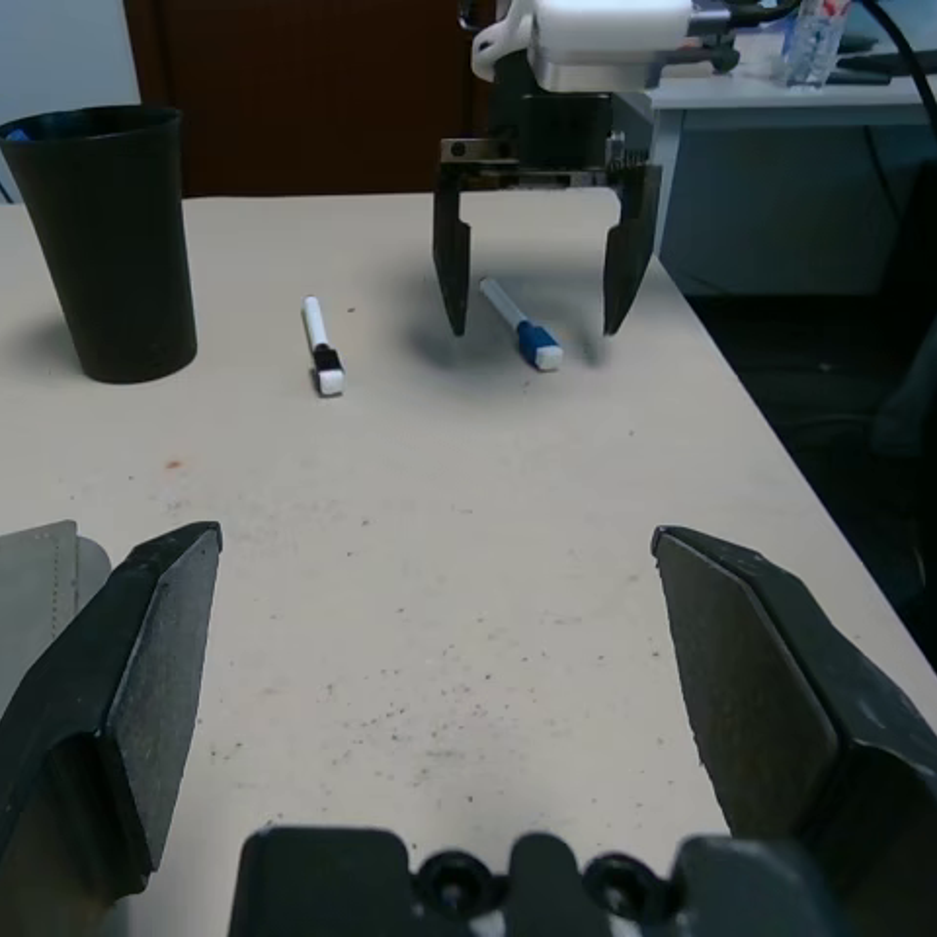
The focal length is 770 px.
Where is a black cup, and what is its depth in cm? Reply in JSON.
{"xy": [96, 170], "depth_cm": 30.8}
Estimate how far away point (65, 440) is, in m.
0.332
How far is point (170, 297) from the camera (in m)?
0.360
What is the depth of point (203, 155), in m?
1.953
